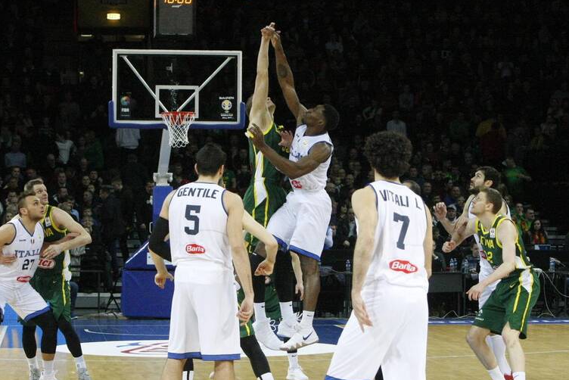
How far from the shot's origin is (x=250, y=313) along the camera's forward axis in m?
6.98

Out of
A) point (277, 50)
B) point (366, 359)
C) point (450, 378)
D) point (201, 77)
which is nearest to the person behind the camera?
point (366, 359)

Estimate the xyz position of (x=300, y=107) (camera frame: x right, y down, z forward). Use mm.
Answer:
(143, -728, 9087)

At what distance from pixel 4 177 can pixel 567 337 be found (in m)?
11.2

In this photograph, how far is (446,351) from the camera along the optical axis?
523 inches

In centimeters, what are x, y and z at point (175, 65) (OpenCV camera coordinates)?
(-163, -187, 1548)

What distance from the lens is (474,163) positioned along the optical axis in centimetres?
2294

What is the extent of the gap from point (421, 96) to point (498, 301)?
1605 centimetres

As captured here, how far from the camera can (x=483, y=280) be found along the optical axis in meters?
9.00

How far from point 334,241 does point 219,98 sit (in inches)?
170

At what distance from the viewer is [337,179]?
2021 cm

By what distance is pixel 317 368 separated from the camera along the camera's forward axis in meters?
11.4

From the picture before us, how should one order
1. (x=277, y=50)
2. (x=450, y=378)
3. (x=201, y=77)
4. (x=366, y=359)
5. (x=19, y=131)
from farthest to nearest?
(x=19, y=131) > (x=201, y=77) > (x=450, y=378) > (x=277, y=50) > (x=366, y=359)

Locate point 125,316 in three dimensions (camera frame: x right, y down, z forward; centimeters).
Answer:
(-261, 207, 1688)

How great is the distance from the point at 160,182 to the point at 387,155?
1005 cm

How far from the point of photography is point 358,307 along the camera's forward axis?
18.8 feet

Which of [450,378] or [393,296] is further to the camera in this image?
[450,378]

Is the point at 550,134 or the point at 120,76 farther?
the point at 550,134

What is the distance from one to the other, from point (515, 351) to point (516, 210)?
451 inches

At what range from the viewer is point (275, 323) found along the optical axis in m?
14.6

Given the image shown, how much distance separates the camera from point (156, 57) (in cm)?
1546

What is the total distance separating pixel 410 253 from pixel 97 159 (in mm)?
15822

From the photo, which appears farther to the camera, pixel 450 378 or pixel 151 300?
pixel 151 300
